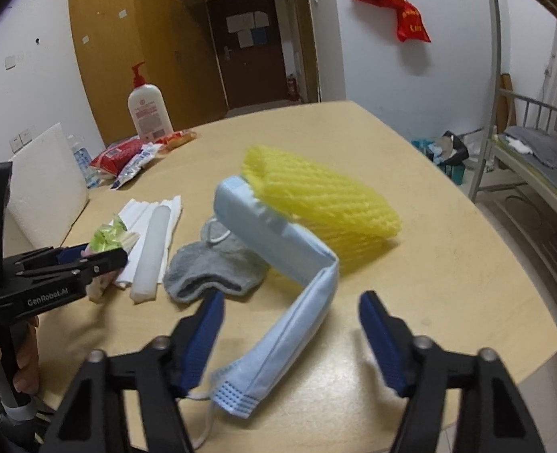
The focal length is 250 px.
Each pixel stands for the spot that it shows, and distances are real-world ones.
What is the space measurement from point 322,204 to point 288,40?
4.193m

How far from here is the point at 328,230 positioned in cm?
13.9

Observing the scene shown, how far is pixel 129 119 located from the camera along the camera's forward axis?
148.4 centimetres

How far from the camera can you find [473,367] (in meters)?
0.051

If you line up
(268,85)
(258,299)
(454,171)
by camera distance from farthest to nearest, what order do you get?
(268,85)
(454,171)
(258,299)

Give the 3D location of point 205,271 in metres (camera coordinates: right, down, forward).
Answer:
(-0.052, 0.031, 0.165)

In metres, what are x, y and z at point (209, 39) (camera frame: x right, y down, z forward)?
(-1.076, -2.810, 2.822)

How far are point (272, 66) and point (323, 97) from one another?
2.010m

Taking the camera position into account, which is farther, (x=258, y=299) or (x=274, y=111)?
(x=274, y=111)

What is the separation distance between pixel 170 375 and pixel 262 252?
0.339 feet

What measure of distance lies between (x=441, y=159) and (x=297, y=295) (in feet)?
5.508

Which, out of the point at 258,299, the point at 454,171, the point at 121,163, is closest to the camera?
the point at 258,299

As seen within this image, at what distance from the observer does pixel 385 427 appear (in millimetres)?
84

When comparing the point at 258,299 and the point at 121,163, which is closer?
the point at 258,299

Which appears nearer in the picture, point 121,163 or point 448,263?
point 448,263

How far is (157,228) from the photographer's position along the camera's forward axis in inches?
8.93

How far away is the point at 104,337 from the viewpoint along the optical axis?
0.149m

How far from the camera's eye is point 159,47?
1393 millimetres

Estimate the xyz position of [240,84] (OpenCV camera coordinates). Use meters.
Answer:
(-0.663, -2.346, 3.570)

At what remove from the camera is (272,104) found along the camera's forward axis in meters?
3.565

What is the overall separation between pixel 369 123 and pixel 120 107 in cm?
183.2

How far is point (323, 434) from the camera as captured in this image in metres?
0.089

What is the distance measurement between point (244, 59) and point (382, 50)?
2.892m
